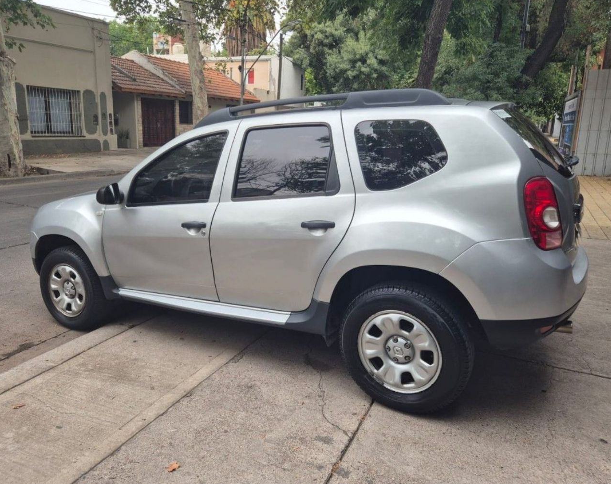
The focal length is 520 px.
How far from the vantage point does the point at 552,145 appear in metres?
3.45

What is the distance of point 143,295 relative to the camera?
3.87 meters

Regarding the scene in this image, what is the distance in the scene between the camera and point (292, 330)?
4.11 metres

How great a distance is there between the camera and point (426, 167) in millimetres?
2837

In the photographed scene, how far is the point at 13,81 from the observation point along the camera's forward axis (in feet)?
43.0

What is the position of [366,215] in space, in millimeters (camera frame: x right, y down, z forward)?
(342, -150, 2906)

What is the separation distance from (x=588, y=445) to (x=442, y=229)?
1324 millimetres

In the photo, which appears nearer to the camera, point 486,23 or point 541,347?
point 541,347

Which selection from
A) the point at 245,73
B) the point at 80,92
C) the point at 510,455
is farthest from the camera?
the point at 245,73

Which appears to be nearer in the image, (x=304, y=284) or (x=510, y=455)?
(x=510, y=455)

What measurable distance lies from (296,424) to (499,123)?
1.96m

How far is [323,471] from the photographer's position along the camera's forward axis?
245 centimetres

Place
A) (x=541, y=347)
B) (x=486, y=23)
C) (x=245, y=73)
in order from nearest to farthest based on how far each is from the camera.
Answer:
(x=541, y=347) < (x=486, y=23) < (x=245, y=73)

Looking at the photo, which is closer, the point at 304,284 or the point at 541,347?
the point at 304,284

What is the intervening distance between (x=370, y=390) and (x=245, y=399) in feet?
2.45

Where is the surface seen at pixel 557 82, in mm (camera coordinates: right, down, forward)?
(10475, -6599, 21443)

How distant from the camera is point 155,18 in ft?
75.7

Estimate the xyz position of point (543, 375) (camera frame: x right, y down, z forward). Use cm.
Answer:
(157, 88, 340)

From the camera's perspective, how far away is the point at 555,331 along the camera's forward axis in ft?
9.25

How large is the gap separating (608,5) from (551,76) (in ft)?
17.9

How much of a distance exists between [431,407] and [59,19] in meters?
21.4

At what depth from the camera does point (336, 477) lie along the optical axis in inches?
95.1

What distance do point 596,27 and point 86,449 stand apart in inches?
703
